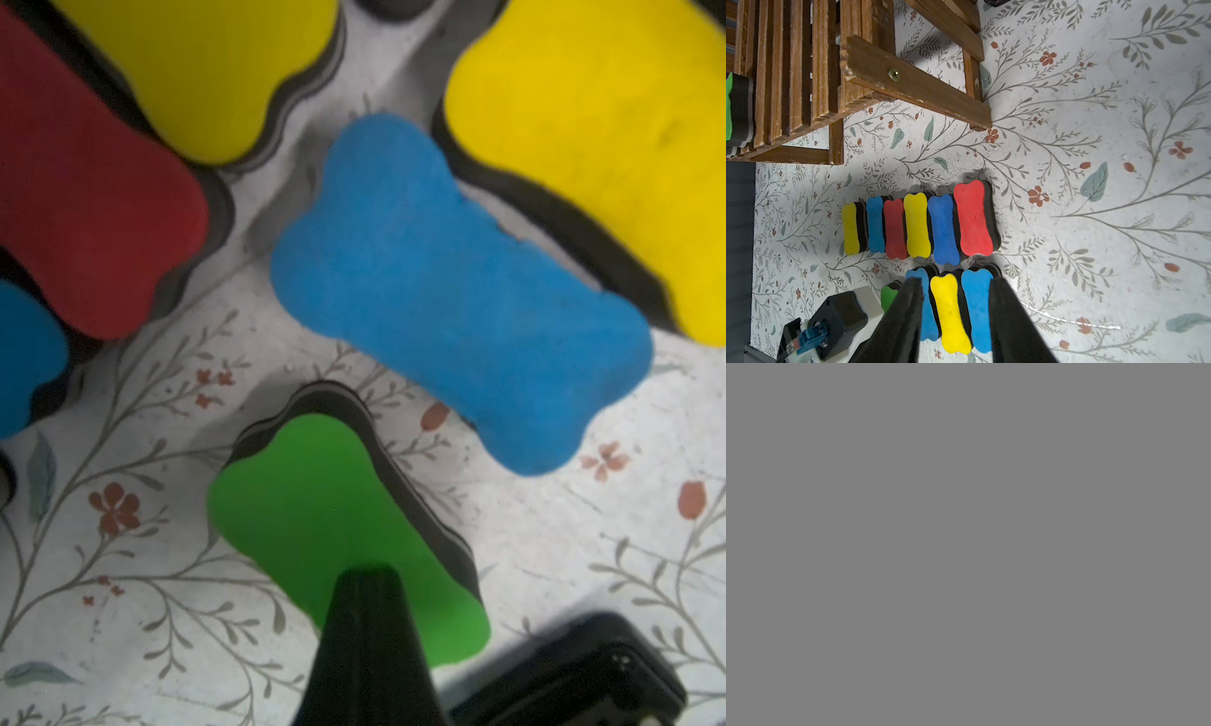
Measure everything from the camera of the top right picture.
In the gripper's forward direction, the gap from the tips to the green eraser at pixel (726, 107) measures 18 cm.
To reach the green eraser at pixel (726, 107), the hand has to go left.
